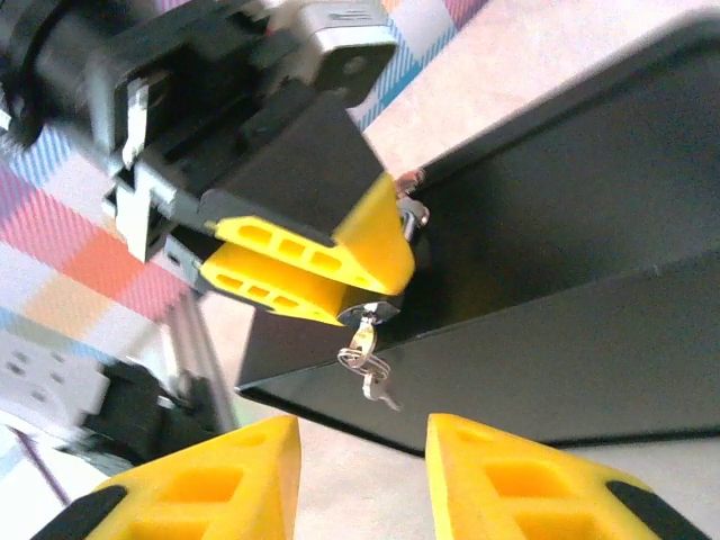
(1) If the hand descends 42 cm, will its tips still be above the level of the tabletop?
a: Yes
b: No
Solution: b
